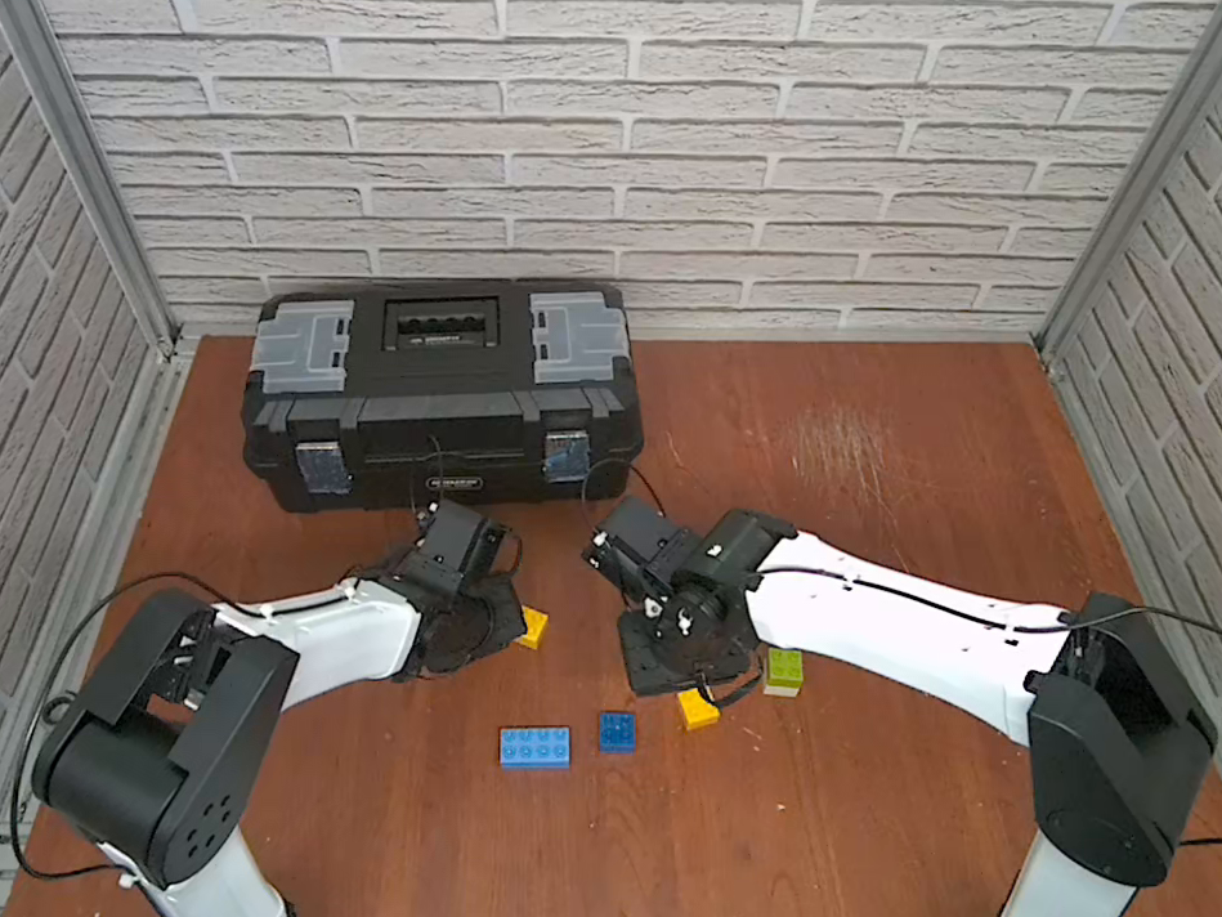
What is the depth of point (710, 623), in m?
0.613
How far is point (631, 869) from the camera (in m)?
0.821
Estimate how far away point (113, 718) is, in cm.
48.2
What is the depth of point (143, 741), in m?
0.483
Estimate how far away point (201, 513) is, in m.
1.052
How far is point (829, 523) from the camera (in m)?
1.056
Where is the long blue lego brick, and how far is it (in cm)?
(523, 748), 87.2 cm
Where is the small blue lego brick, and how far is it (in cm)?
(618, 732), 87.7 cm
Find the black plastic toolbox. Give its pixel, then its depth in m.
(357, 396), 0.924 m
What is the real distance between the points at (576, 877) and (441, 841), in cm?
12.5
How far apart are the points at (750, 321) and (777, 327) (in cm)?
4.2
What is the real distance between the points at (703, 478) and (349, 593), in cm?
55.6
